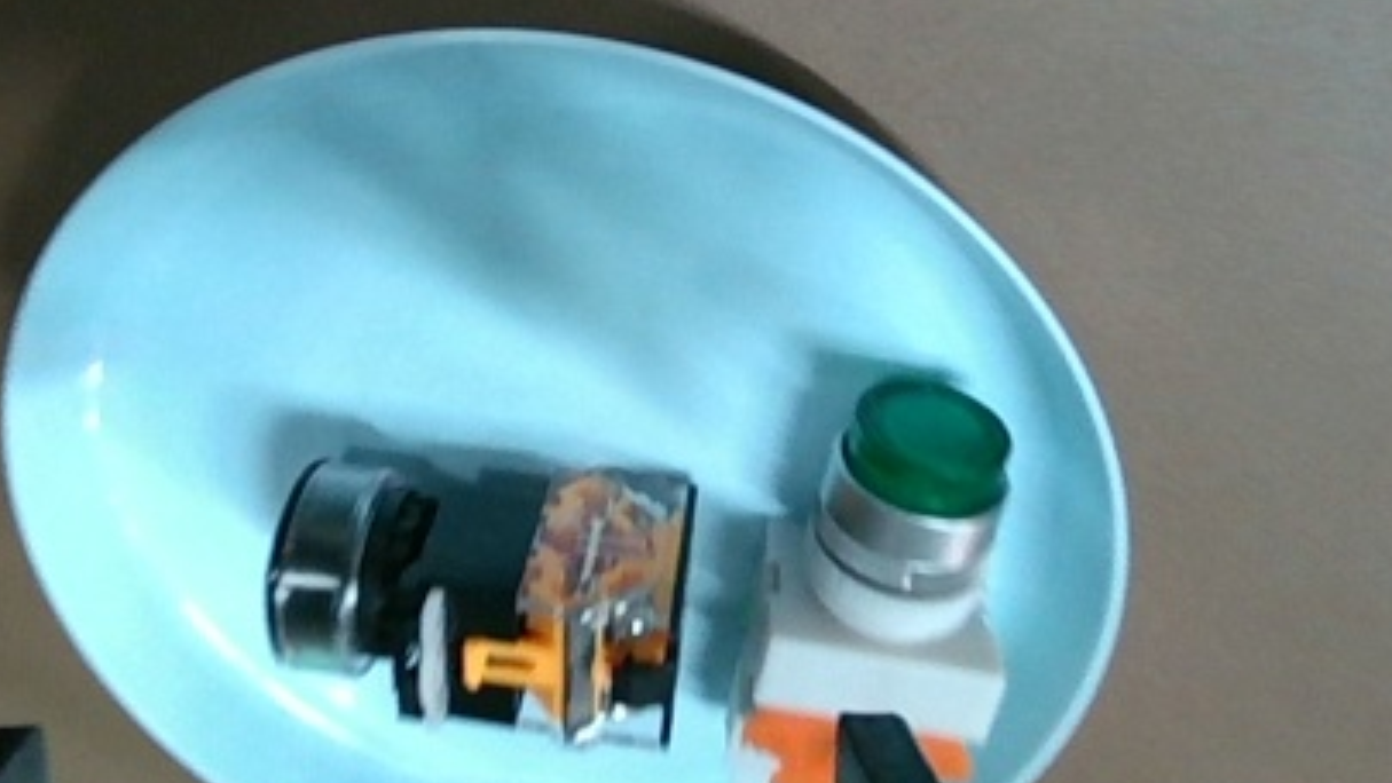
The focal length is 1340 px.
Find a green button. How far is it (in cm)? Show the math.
Location: (922, 444)
Edge pixels: (853, 423), (1006, 474)
Size in pixels = √((1006 - 853)² + (474 - 423)²) = 161 px
Physical size ≈ 2.3 cm
Depth = focal length · physical size / size in pixels = 1340 · 2.3 / 161 = 19.1 cm
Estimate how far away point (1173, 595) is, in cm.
22.1
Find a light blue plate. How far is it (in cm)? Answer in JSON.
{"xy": [458, 245], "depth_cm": 20.9}
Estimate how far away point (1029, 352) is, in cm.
19.4
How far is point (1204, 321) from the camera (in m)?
0.196
